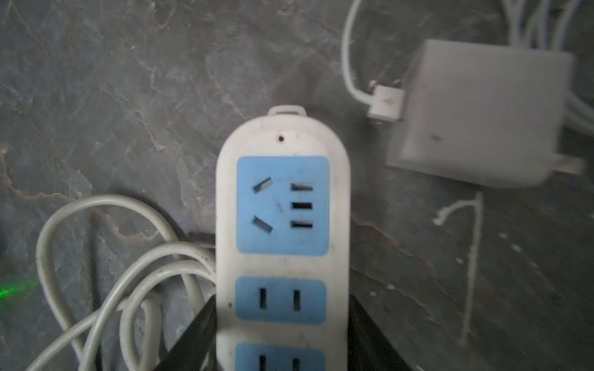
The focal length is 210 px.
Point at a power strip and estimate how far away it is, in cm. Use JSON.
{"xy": [283, 168], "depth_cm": 7.3}
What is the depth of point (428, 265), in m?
0.11
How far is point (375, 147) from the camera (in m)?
0.11
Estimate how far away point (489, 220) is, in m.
0.10
